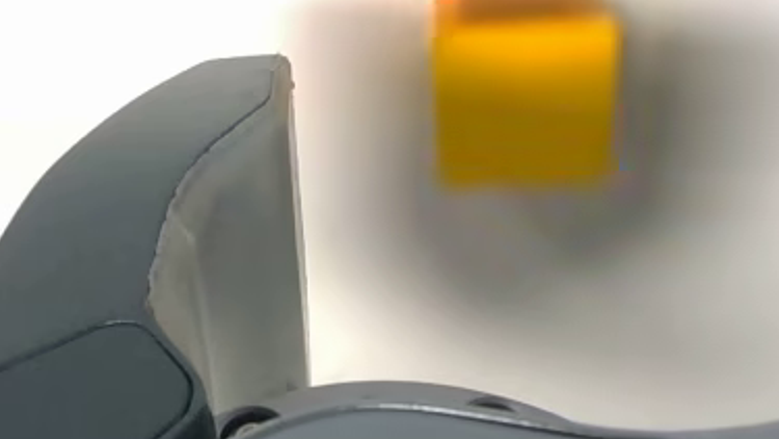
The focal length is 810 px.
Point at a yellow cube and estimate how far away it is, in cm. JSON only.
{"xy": [524, 63], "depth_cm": 18.5}
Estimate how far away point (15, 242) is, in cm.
8.7
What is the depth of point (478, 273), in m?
0.252
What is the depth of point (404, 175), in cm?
24.2
